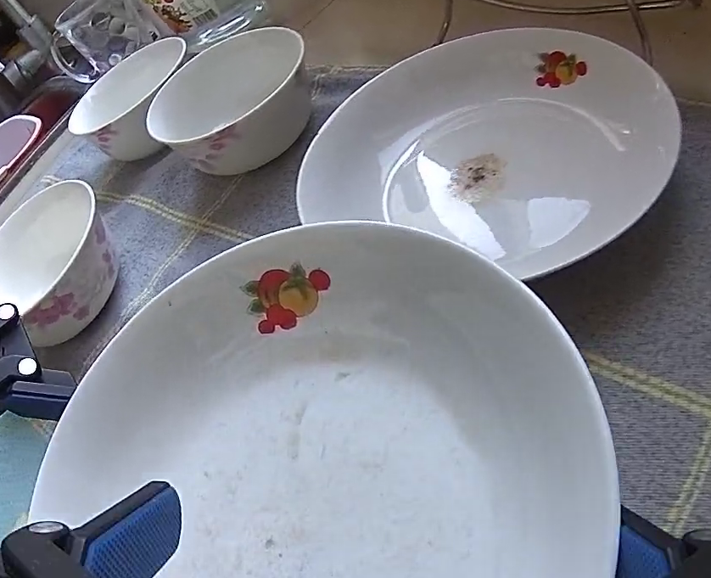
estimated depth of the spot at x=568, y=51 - 30.3 cm.
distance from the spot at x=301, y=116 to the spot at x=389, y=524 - 28.0 cm.
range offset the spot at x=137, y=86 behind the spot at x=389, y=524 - 33.0 cm.
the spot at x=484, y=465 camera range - 14.0 cm.
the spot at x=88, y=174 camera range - 48.7 cm.
